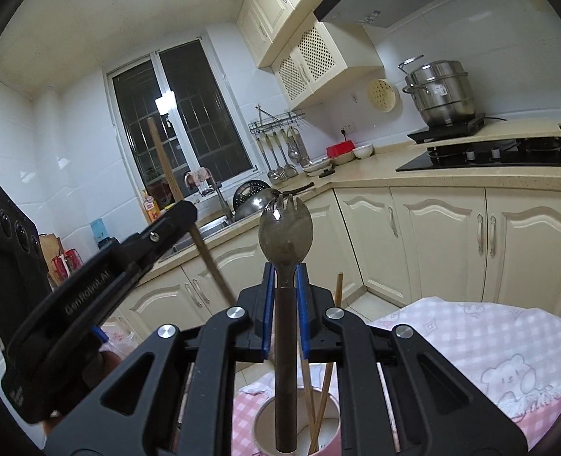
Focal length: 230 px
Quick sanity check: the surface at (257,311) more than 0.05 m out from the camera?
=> yes
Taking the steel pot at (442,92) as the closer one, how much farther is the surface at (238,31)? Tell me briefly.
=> Roughly 0.79 m.
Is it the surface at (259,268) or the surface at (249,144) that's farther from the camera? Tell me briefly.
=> The surface at (249,144) is further away.
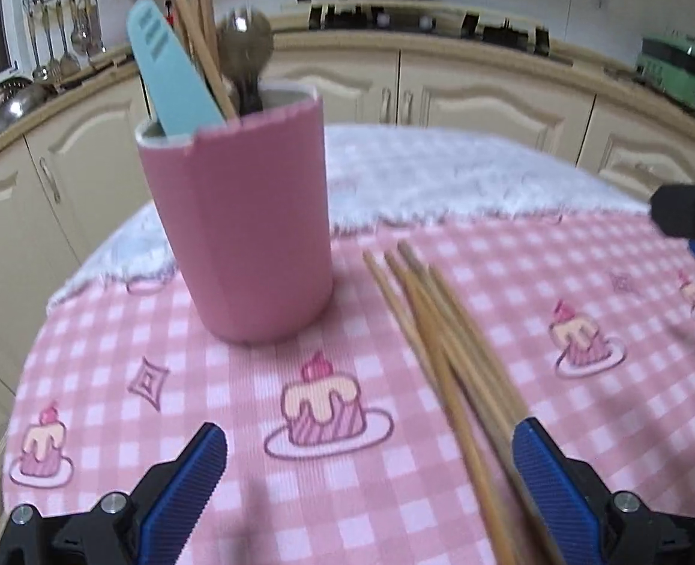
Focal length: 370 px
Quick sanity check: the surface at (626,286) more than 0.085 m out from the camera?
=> yes
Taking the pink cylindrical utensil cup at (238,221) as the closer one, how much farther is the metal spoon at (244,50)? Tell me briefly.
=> Roughly 0.02 m.
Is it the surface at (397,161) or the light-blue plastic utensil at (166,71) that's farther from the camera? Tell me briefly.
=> The surface at (397,161) is further away.
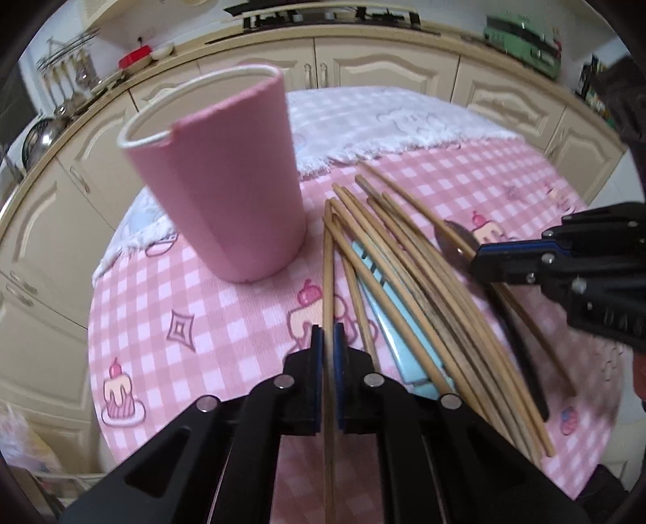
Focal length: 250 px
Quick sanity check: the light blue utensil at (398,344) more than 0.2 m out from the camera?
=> no
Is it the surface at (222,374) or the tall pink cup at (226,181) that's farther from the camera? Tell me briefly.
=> The surface at (222,374) is further away.
